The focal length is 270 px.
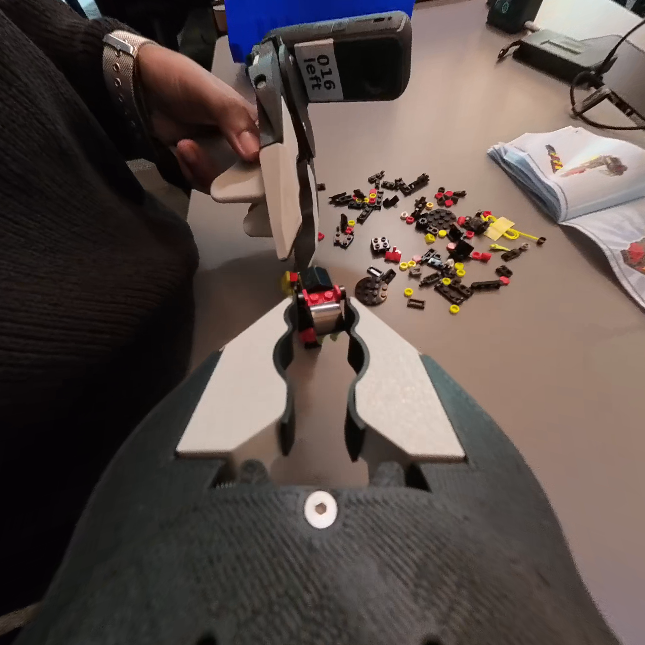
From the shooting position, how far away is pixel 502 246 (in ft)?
0.922

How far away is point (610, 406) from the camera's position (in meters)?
0.205

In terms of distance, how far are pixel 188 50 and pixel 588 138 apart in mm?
852

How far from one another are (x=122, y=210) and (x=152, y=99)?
0.278 ft

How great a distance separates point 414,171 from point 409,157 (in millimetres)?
29

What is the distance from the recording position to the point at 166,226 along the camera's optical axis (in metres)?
0.254

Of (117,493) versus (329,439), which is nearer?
(117,493)

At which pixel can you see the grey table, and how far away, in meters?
[523, 384], 0.218 meters

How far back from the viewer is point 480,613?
0.039 m

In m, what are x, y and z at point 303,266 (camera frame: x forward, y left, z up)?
(0.188, 0.013, 0.039)

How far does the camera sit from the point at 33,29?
0.595 feet

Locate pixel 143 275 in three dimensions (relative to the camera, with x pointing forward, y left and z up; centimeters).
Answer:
(20.7, 13.7, 3.6)

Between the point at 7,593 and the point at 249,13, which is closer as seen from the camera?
the point at 7,593

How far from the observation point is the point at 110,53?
0.614ft

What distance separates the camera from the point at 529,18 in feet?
1.534

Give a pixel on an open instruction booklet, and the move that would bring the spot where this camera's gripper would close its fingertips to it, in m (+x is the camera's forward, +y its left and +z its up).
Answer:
(572, 174), offset (0.131, -0.262, 0.141)

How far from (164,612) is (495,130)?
0.513 m

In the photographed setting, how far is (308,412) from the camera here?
0.223m

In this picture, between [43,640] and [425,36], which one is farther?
[425,36]
